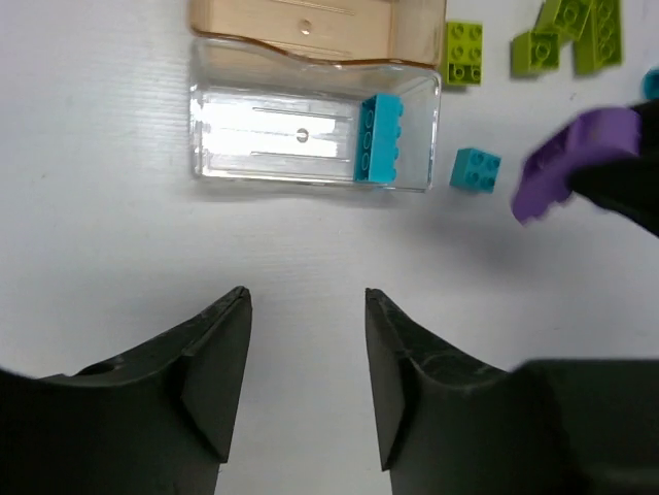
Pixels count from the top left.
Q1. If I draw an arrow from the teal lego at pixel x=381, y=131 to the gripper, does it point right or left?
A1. left

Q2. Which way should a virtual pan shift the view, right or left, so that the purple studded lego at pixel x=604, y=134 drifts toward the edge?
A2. left

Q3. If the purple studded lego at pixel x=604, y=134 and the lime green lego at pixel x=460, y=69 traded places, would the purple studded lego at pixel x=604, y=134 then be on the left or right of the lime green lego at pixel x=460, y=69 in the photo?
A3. left

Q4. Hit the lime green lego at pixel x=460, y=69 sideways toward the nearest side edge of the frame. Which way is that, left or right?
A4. right

